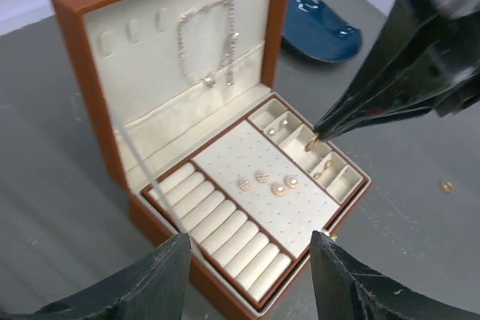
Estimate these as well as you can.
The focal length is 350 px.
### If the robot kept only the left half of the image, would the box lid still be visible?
yes

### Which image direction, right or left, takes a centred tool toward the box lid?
left

